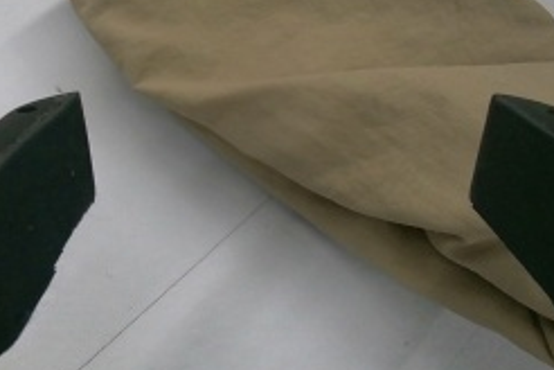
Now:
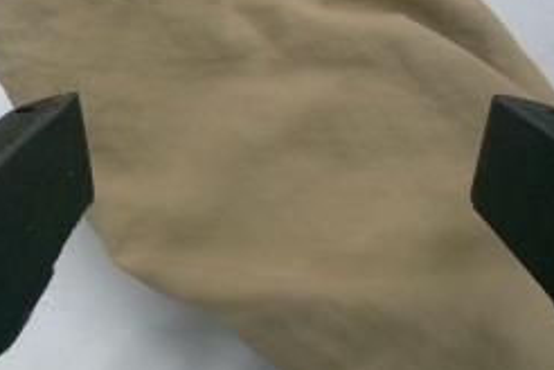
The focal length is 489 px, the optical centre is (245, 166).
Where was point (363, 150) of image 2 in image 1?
[338, 5]
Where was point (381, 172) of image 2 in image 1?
[353, 23]
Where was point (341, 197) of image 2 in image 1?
[320, 42]
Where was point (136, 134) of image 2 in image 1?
out of view
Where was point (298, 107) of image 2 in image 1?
out of view
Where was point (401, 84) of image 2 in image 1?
out of view
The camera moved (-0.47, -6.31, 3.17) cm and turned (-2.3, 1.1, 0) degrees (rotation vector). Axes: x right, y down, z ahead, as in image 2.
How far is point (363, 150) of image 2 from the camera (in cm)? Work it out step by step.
Match in image 1: (338, 5)
Lens distortion: small
Corrected for the turn = (338, 5) rotated by (2.3, -1.1, 0) degrees = (330, -16)
Shift in y = -16 − 150 = -166 px
Pixels from centre = -16 − 166 = -182 px
Depth = (focal length × move down − pixels from centre × move ahead) / shift = (489 × (-6.31) − (-182) × 3.17) / (-166) = (-3085.59 − (-576.94)) / (-166) = -2508.65 / (-166) = 15.1 cm
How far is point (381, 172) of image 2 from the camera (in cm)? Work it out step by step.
Match in image 1: (353, 23)
Lens distortion: small
Corrected for the turn = (353, 23) rotated by (2.3, -1.1, 0) degrees = (344, 2)
Shift in y = 2 − 172 = -170 px
Pixels from centre = 2 − 166 = -164 px
Depth = (focal length × move down − pixels from centre × move ahead) / shift = (489 × (-6.31) − (-164) × 3.17) / (-170) = (-3085.59 − (-519.88)) / (-170) = -2565.71 / (-170) = 15.1 cm
